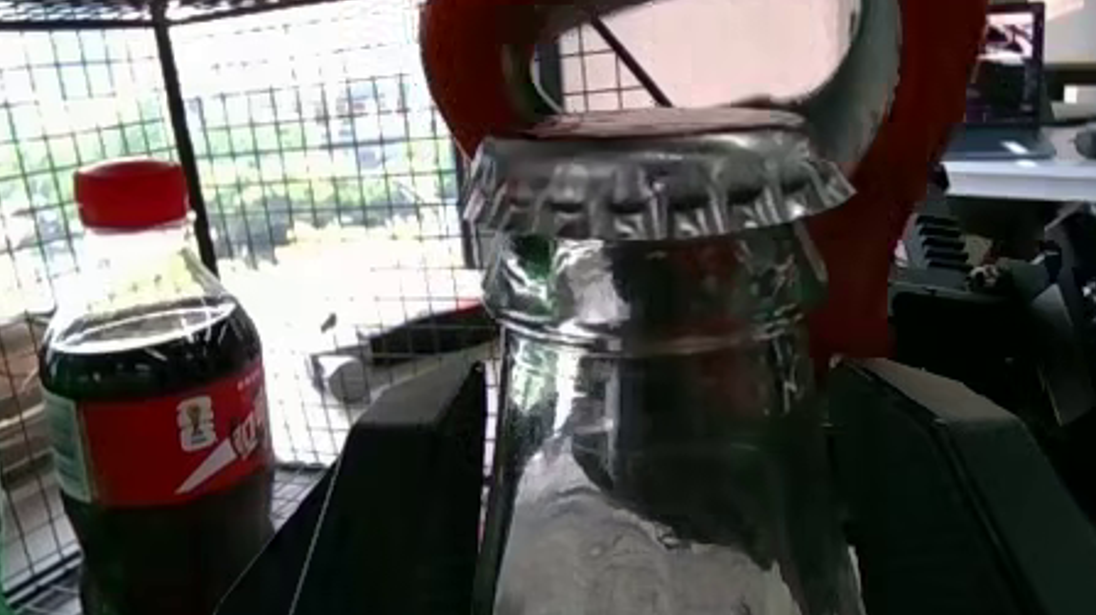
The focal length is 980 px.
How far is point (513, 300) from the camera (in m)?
0.084
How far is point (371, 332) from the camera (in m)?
0.615
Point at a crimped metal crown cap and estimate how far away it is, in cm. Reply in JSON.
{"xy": [729, 170], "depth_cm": 7.6}
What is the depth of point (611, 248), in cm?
7.9
